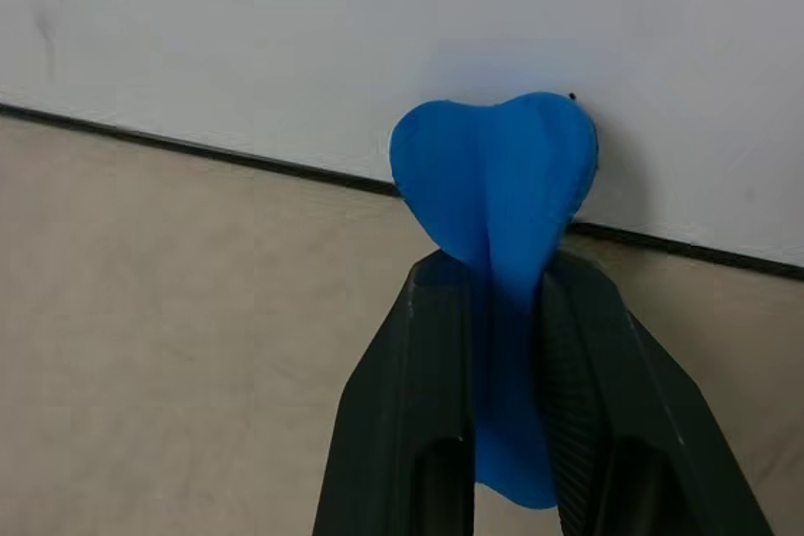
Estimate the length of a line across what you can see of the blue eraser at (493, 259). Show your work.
Physical span ≈ 6.4 cm
Opposite edges: (493, 105), (493, 487)
Span in the image = 487 − 105 = 382 px
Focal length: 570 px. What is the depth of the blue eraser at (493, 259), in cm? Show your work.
Depth = focal length × physical span / span in the image = 570 × 6.4 / 382 = 9.5 cm
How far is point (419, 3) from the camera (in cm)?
9.3
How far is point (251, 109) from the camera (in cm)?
11.5
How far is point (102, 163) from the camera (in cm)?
13.5
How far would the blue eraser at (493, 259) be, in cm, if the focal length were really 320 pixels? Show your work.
Depth = focal length × physical span / span in the image = 320 × 6.4 / 382 = 5.4 cm
